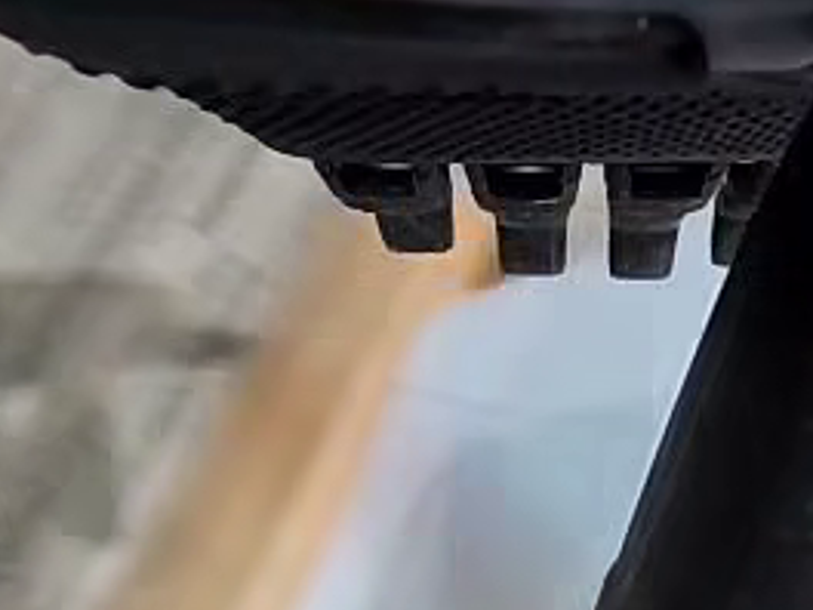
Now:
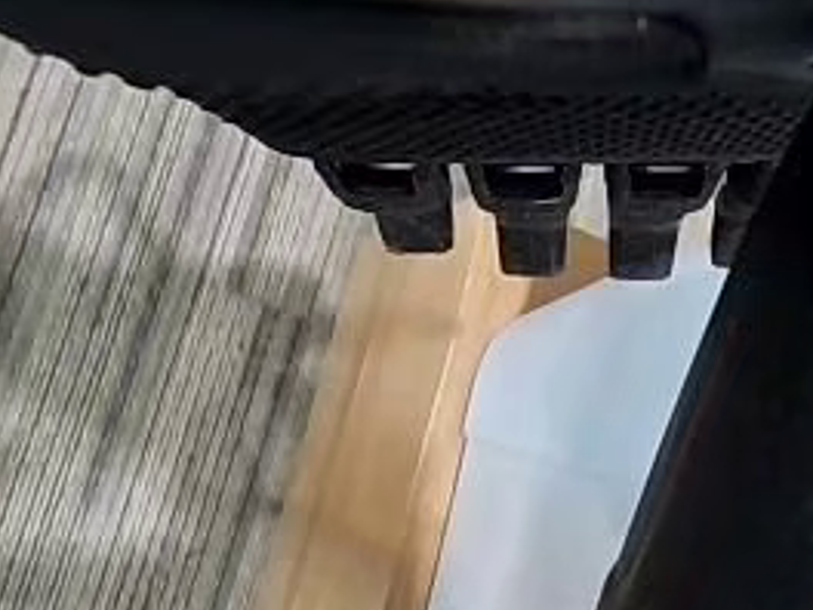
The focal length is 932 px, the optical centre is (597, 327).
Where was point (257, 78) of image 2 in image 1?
on the gripper
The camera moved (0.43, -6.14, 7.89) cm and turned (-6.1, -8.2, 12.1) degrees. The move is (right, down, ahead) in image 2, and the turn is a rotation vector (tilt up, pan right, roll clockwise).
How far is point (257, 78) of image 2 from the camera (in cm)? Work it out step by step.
Match in image 1: it moves with the camera, so can't triangulate
Depth ≈ 7.1 cm
